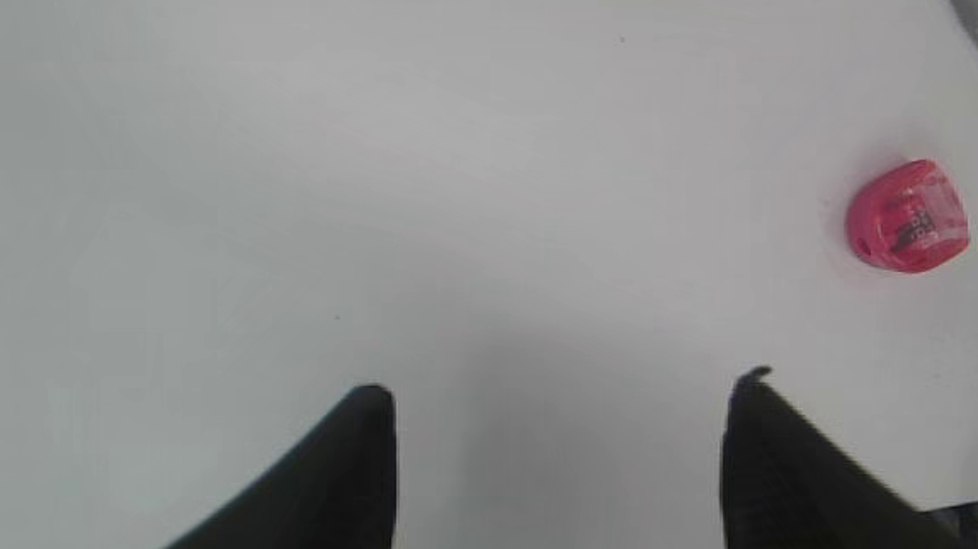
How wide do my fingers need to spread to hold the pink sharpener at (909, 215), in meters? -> 0.042 m
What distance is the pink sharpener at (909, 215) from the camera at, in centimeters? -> 31.0 cm
